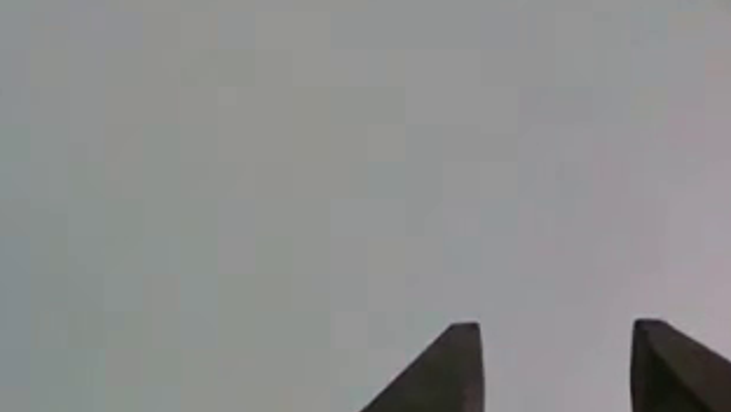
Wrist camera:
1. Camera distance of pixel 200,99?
That's 0.211 m.
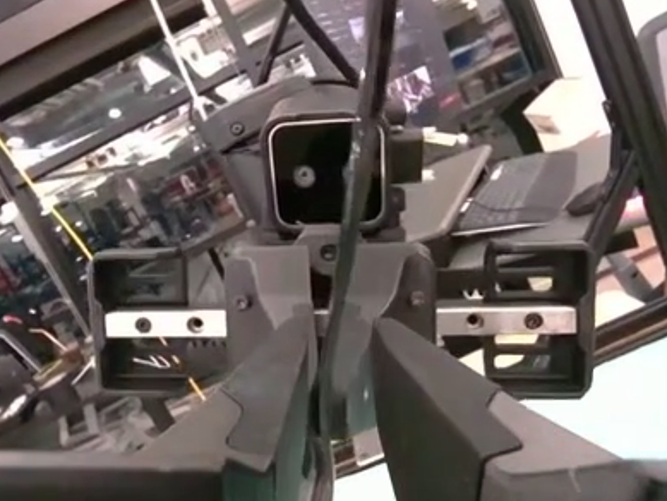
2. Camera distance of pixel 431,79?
That's 1.288 m.
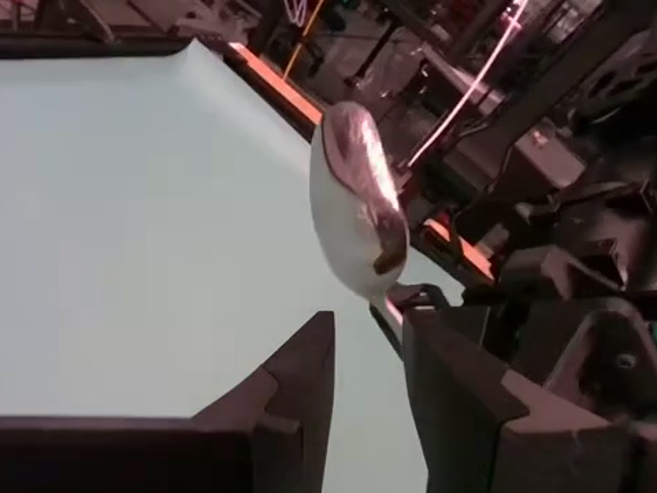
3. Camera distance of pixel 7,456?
That's 0.035 m.
